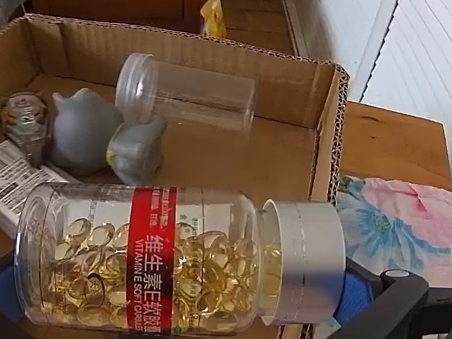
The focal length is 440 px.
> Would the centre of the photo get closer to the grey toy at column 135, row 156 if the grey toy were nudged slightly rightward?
Yes.
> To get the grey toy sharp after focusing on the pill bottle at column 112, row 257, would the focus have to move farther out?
Yes.
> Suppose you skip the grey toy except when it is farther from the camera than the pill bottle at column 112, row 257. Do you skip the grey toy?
No.
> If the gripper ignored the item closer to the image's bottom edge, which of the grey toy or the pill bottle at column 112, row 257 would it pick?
The grey toy.
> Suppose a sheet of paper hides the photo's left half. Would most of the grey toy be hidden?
Yes.
